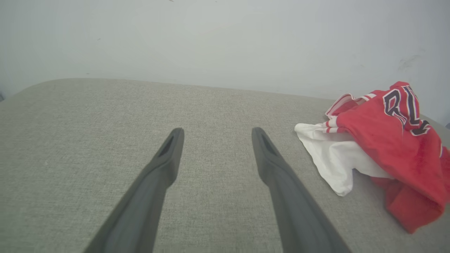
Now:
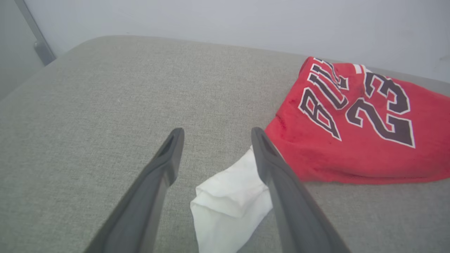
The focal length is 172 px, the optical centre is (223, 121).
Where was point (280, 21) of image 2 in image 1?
[243, 60]
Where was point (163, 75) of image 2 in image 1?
[109, 125]
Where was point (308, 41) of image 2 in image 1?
[272, 78]
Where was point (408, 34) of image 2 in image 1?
[361, 67]
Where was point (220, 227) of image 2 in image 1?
out of view
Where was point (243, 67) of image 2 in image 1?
[204, 110]
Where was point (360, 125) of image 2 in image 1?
moved
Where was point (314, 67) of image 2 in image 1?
moved
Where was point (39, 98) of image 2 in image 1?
out of view
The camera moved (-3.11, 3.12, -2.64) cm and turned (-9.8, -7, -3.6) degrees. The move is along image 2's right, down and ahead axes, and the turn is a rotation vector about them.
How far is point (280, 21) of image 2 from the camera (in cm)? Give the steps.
In image 1: (243, 60)
Lens distortion: small
With the camera's turn undone = (243, 60) rotated by (9.8, 7, 3.6) degrees = (273, 25)
Shift in x = 273 − 280 = -7 px, too small to triangulate
Estimated depth ≈ 51.7 cm
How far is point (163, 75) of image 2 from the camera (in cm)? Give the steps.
In image 1: (109, 125)
Lens distortion: small
With the camera's turn undone = (109, 125) rotated by (9.8, 7, 3.6) degrees = (137, 90)
Shift in x = 137 − 163 = -26 px
Pixels from centre = 137 − 223 = -86 px
Depth = (focal length × move right − pixels from centre × move ahead) / shift = (172 × (-3.11) − (-86) × (-2.64)) / (-26) = (-534.92 − 227.04) / (-26) = -761.96 / (-26) = 29.3 cm
